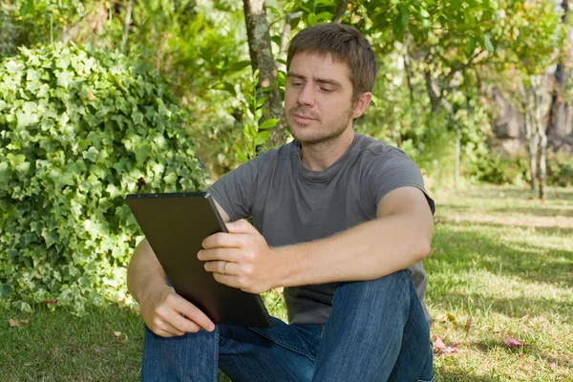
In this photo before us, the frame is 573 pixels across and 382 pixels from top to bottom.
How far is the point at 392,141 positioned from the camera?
38.5 ft

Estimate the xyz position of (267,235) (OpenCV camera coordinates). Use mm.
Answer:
(-65, 155, 2377)

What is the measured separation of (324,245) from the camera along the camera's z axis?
1791 millimetres

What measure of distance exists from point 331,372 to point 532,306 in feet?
8.62

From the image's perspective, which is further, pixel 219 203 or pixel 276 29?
pixel 276 29

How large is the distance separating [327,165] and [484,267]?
10.5 feet

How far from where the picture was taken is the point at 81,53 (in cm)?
401

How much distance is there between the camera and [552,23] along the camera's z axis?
1010cm

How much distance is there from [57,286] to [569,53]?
1206 cm

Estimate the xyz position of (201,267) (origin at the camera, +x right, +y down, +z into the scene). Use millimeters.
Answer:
(-228, 208, 1836)

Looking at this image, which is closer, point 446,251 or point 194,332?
point 194,332

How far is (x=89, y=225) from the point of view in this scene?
3906mm

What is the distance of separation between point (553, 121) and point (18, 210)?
22007mm

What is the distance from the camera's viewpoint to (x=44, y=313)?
12.2 ft

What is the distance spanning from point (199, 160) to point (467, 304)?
1923 mm

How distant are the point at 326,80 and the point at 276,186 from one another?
41 cm

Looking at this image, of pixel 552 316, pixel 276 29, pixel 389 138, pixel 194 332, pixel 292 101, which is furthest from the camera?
pixel 389 138

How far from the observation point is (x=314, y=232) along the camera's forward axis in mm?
2287

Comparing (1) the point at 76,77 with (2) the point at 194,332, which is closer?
(2) the point at 194,332

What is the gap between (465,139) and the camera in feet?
53.1

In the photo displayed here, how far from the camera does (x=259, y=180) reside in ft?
7.98

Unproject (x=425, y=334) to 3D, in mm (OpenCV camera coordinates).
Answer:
(405, 419, 1979)

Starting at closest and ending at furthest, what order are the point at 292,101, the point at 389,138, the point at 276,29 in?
the point at 292,101, the point at 276,29, the point at 389,138
